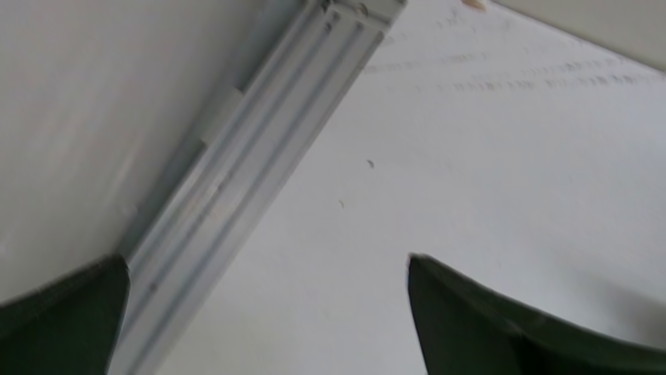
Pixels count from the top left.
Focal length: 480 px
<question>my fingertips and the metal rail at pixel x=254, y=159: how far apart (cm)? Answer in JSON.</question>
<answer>{"result_cm": 35.1}</answer>
